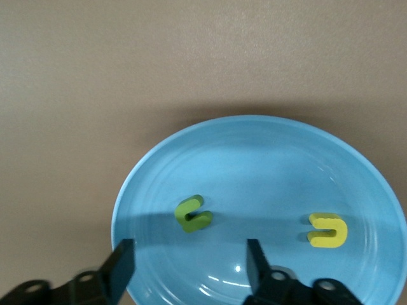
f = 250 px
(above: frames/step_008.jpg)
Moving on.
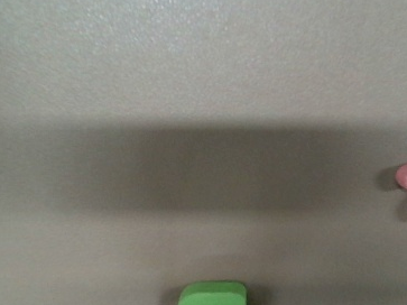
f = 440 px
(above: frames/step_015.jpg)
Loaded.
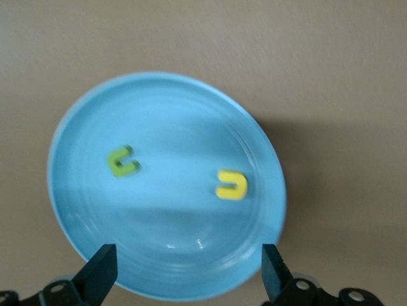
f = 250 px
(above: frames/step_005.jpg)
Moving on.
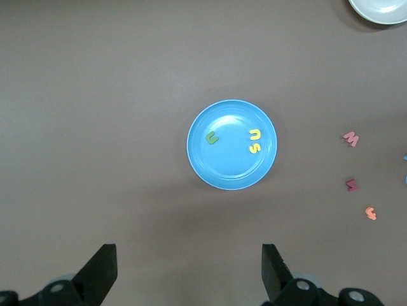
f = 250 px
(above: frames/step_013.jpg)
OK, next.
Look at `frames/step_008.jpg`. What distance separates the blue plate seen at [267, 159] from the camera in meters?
0.166 m.

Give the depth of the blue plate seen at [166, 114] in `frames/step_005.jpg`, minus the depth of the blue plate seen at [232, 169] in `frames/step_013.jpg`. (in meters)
-0.362 m.

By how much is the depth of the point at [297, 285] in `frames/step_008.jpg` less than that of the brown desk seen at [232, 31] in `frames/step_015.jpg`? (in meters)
0.023 m.

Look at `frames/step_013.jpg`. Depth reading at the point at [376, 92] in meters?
0.550 m.

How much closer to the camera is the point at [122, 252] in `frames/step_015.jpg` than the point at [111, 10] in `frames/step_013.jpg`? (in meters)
0.370 m.

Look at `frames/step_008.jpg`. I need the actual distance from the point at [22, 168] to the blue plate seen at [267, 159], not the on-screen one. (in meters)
0.201 m.

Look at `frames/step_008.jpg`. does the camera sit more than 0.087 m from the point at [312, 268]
Yes.

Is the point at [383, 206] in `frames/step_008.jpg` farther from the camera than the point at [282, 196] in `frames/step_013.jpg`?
No.

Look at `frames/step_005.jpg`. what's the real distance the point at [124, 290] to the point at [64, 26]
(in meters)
0.258 m.

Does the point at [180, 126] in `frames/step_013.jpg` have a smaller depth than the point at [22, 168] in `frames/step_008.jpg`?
No.

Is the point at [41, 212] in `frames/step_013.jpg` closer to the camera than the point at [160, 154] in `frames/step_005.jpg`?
No.

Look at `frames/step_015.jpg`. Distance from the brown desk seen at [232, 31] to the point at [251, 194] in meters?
0.052 m.

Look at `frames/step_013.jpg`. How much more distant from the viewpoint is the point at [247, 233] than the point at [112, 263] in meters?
0.443 m.

